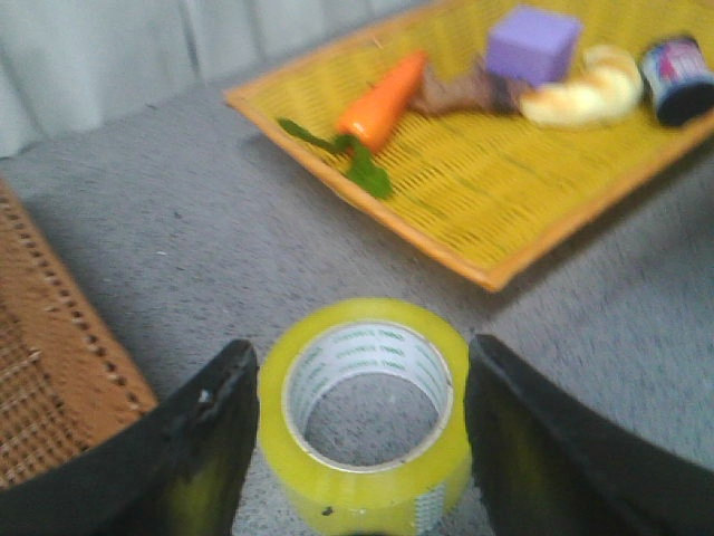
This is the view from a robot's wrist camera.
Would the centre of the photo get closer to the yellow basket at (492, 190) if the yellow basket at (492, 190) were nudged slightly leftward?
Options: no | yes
yes
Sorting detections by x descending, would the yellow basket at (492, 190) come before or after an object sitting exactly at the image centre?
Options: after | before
before
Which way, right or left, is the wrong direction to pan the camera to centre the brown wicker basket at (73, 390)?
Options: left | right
right
